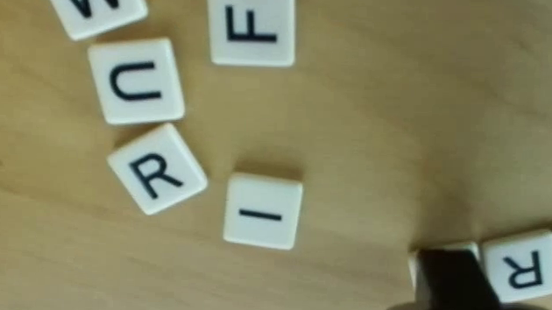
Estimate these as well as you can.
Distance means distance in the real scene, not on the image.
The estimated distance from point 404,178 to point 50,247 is 4 inches.
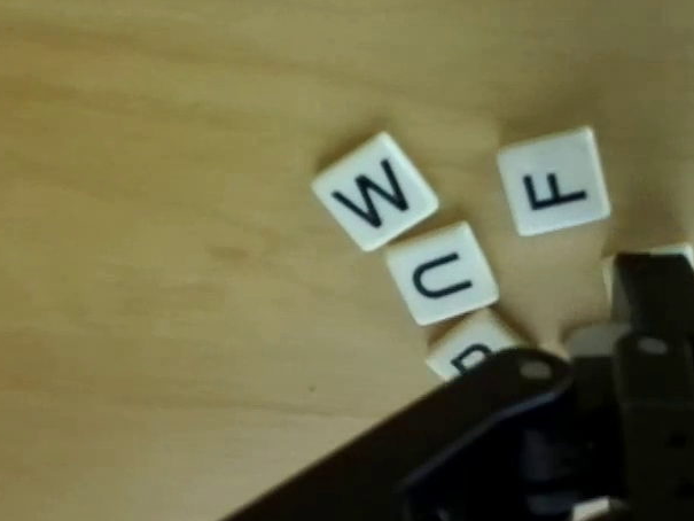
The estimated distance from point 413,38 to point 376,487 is 3 inches.
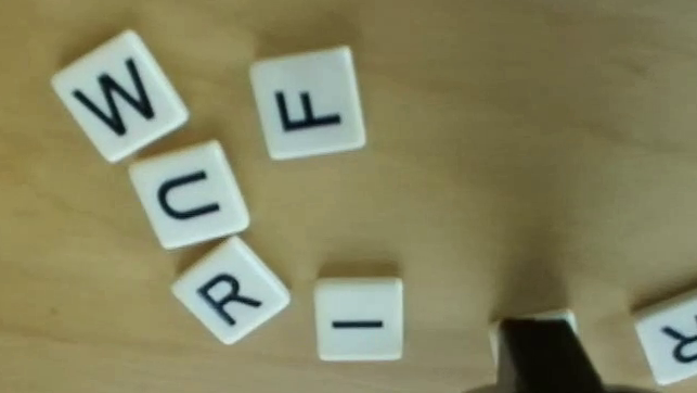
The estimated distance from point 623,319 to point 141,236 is 4 inches.
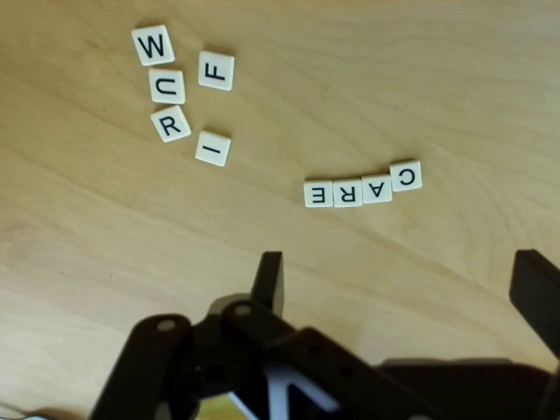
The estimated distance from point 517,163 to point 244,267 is 8 inches.
